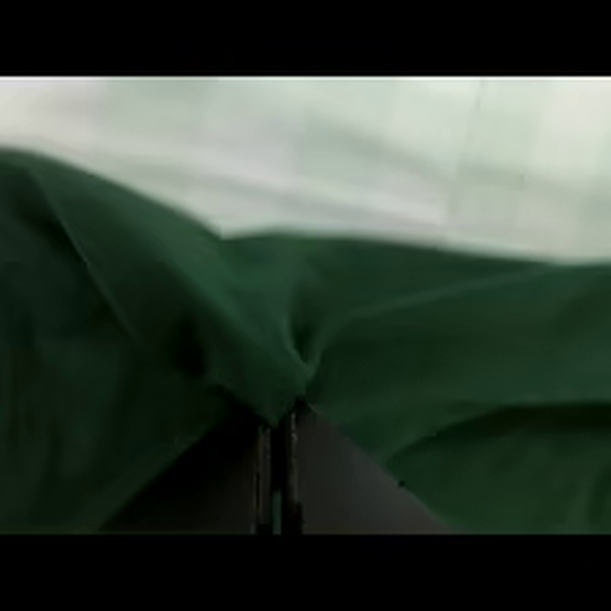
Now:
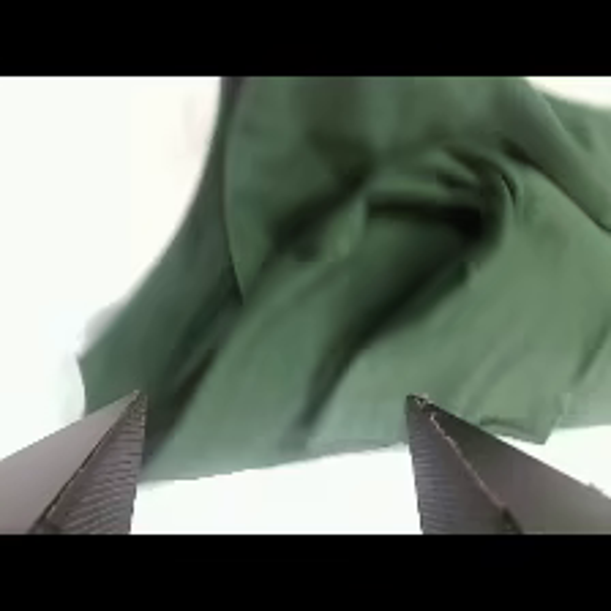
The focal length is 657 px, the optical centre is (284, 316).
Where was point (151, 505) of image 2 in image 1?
out of view
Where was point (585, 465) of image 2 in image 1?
out of view
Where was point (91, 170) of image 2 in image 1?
out of view
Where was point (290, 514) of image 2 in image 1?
out of view
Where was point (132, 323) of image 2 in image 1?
out of view
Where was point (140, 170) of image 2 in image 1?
out of view
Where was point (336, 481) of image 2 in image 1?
out of view
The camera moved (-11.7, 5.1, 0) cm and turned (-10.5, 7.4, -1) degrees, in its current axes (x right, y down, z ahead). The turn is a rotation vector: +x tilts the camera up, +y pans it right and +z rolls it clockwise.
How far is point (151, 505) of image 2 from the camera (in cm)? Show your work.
In image 1: out of view, so can't triangulate
Depth ≈ 27.4 cm
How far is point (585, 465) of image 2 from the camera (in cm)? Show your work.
In image 1: out of view, so can't triangulate
Depth ≈ 42.3 cm
